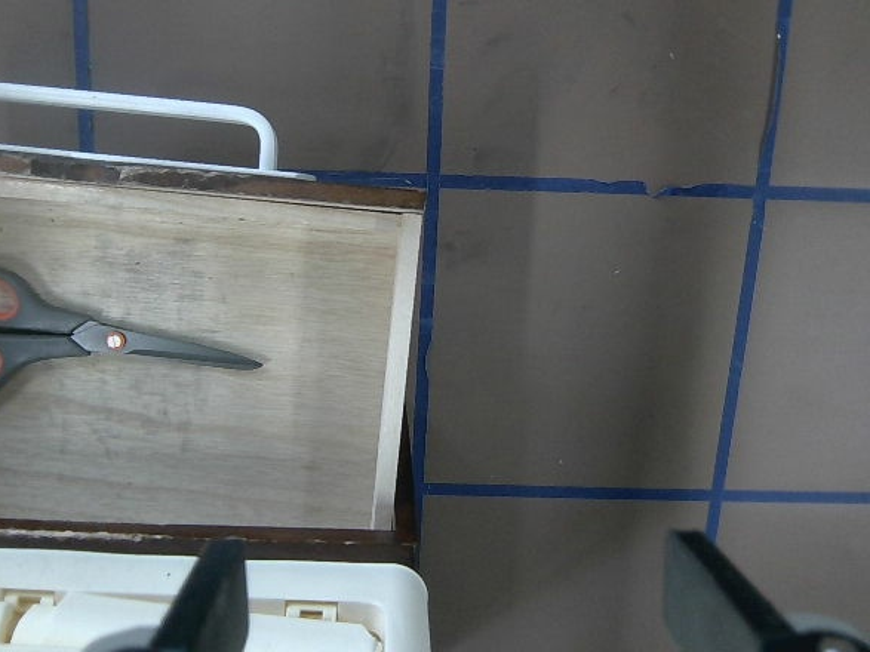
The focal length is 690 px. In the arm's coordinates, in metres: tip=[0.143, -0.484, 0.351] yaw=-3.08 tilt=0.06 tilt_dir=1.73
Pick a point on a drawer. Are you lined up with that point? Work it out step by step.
Drawer: at (397, 372)
Going straight down, the gripper lands at: (413, 304)
Offset right in the image: about -0.012 m
Offset up in the image: about -0.014 m
Image right, in the arm's axes = (cos(yaw), sin(yaw)) = (cos(-3.08), sin(-3.08)) = (-0.998, -0.062)
Image up, in the arm's axes = (-sin(yaw), cos(yaw)) = (0.062, -0.998)
Move = offset right * image right + offset up * image up = -0.012 * (-0.998, -0.062) + (-0.014) * (0.062, -0.998) = (0.011, 0.015) m
New position = tip + move = (0.143, -0.484) + (0.011, 0.015) = (0.154, -0.469) m
Distance to move = sqrt(0.011^2 + 0.015^2) = 0.019 m
Lined up (within 0.02 m)? 0.019 < 0.02, so yes
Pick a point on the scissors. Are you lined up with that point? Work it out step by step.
Scissors: at (54, 341)
Going straight down, the gripper lands at: (413, 304)
Offset right in the image: about -0.196 m
Offset up in the image: about 0.007 m (measured in the arm's xy plane; from this camera angle, the point appears below the landing spot)
Image right, in the arm's axes = (cos(yaw), sin(yaw)) = (cos(-3.08), sin(-3.08)) = (-0.998, -0.062)
Image up, in the arm's axes = (-sin(yaw), cos(yaw)) = (0.062, -0.998)
Move = offset right * image right + offset up * image up = -0.196 * (-0.998, -0.062) + 0.007 * (0.062, -0.998) = (0.196, 0.005) m
New position = tip + move = (0.143, -0.484) + (0.196, 0.005) = (0.339, -0.479) m
Distance to move = sqrt(0.196^2 + 0.005^2) = 0.196 m
Lined up (within 0.02 m)? 0.196 >= 0.02, so no
